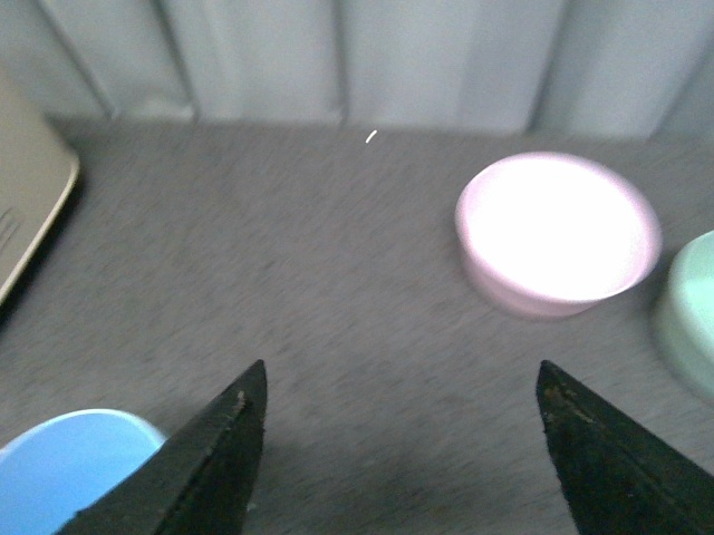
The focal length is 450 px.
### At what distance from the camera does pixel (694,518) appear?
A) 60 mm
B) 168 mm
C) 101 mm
A

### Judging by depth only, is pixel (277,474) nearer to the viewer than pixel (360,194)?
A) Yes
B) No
A

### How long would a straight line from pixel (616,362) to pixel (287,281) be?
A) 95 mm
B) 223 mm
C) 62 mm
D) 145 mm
B

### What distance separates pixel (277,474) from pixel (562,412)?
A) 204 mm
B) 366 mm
A

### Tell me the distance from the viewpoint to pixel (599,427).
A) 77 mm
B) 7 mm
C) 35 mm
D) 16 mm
A

